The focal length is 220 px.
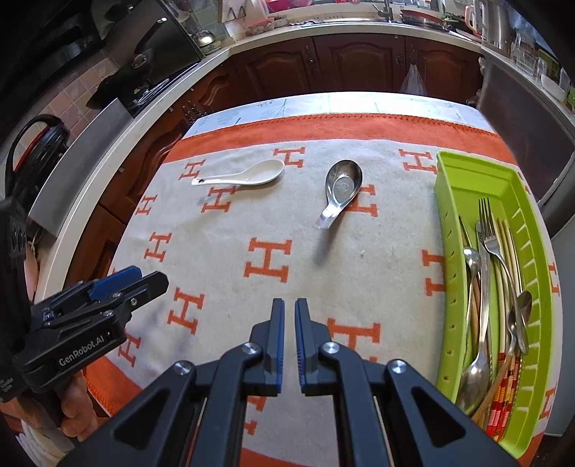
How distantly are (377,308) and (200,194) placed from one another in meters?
0.272

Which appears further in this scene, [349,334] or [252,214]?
[252,214]

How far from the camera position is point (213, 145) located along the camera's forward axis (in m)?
0.354

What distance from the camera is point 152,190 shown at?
348 millimetres

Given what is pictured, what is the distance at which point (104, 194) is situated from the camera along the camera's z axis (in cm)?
32.9

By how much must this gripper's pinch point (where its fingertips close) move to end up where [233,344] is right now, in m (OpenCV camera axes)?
(-0.052, 0.053, 0.057)

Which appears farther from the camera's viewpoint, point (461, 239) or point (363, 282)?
point (363, 282)

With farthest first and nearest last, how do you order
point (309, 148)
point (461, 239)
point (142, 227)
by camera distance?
point (142, 227) → point (309, 148) → point (461, 239)

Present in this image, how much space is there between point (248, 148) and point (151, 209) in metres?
0.196

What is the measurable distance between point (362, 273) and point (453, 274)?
0.273 feet

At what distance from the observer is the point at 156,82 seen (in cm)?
53.5

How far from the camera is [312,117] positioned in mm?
316

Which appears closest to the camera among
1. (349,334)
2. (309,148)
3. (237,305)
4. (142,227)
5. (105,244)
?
(349,334)

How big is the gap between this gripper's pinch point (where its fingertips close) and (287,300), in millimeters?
66

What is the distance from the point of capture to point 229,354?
0.074 m

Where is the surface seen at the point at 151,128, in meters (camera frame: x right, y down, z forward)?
(-0.344, -0.300, 0.415)

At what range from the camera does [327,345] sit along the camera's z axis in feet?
0.264

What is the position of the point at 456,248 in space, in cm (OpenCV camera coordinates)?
(13.4, 0.1, 13.7)

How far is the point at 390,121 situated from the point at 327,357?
1.116ft

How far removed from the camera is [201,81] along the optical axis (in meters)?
0.538

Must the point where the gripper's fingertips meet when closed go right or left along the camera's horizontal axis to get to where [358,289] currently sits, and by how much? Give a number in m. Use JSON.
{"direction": "right", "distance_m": 0.060}

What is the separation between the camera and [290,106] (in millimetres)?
363

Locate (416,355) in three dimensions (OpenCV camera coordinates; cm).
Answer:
(10.5, 8.8, 14.2)

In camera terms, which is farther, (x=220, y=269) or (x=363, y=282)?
(x=220, y=269)

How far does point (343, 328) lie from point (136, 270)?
196mm

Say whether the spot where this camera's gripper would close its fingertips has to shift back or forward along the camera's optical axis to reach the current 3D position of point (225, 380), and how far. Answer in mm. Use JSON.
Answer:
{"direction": "back", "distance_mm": 69}

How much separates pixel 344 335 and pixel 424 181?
0.192 meters
